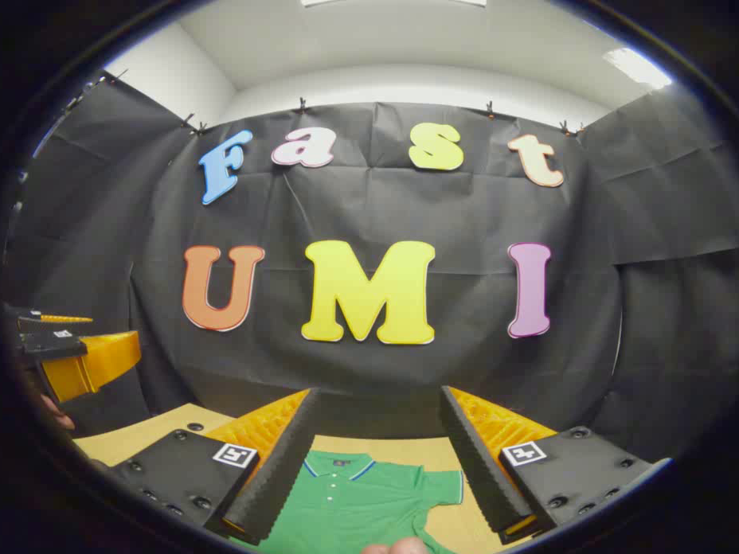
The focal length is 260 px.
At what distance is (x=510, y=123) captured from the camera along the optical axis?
0.795 meters

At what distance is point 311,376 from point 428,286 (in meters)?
0.411

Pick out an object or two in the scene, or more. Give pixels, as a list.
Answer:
- white ceiling [420, 35]

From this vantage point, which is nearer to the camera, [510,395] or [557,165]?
[510,395]

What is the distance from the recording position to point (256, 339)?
2.116 ft

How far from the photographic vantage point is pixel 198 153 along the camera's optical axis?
2.362 feet

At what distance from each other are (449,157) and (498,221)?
311 millimetres

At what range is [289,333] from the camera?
25.57 inches

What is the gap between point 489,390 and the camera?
0.604m

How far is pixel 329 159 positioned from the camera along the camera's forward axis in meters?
0.772

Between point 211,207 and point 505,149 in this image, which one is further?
point 505,149

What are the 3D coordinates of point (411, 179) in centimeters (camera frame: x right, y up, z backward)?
(13.1, 34.9, -74.9)

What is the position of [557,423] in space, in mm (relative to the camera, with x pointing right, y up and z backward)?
(641, -567, -553)

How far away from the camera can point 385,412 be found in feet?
1.976

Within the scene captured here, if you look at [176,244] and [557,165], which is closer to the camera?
[176,244]

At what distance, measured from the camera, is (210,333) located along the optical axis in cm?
63.9

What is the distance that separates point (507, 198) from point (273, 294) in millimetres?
798

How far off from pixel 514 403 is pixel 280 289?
0.788 metres
